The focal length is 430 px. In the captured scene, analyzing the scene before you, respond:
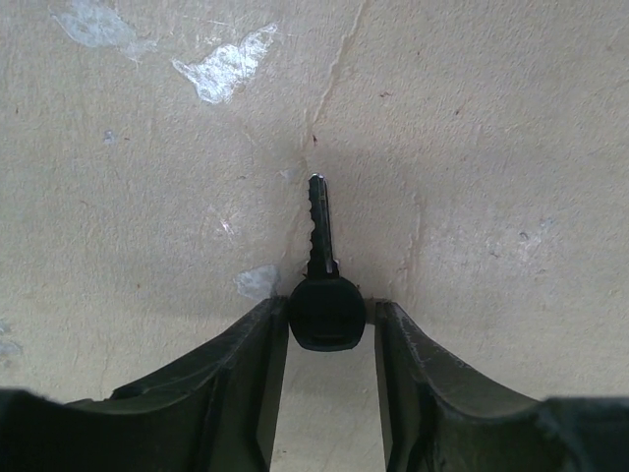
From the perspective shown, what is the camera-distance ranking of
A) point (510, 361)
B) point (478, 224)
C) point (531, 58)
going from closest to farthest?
point (531, 58), point (478, 224), point (510, 361)

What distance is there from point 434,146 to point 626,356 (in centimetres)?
11.1

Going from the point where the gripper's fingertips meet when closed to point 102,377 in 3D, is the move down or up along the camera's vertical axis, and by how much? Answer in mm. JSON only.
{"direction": "down", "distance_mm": 31}

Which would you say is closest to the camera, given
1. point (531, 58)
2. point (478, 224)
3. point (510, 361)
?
point (531, 58)

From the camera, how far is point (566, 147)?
0.398 feet

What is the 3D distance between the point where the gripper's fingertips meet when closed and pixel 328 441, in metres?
0.07

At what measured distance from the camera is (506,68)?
0.12 metres

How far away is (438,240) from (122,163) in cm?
10.4

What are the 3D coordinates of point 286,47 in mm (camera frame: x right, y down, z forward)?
(-8, -52, 119)

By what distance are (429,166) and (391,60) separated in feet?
0.11

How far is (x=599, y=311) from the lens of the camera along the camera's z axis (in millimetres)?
142

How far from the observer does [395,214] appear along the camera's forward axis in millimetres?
135

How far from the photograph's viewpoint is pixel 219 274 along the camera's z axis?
15.1cm

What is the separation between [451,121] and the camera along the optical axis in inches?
4.80

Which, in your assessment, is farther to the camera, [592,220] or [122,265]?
[122,265]

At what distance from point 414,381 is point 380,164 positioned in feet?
0.24

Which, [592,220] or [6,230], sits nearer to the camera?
[592,220]

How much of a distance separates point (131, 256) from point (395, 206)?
0.300ft

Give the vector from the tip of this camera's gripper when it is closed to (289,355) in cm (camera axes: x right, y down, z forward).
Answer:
(-1.5, 2.0, 1.4)

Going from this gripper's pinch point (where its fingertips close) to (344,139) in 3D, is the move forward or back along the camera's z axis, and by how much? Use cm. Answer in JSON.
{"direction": "back", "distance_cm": 2.1}

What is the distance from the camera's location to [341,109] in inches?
4.88

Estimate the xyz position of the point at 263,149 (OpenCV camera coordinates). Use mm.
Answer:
(-15, -26, 131)

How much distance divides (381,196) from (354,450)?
0.12 m

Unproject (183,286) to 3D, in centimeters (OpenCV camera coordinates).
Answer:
(-4.6, 1.8, 15.4)

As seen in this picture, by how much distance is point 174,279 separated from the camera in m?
0.15

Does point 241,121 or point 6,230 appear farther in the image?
point 6,230

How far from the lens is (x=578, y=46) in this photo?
4.34 inches
